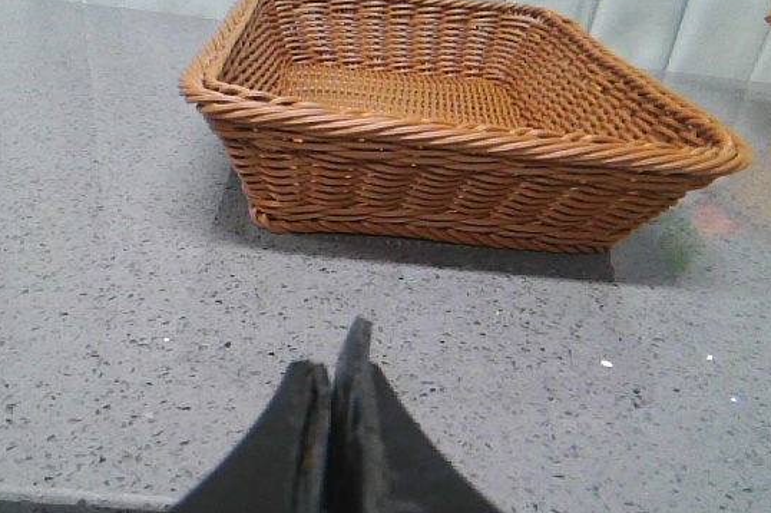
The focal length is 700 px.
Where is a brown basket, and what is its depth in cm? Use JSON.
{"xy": [315, 119], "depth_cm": 26.5}
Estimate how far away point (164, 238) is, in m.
0.31
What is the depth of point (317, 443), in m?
0.10
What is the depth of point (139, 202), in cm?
33.5
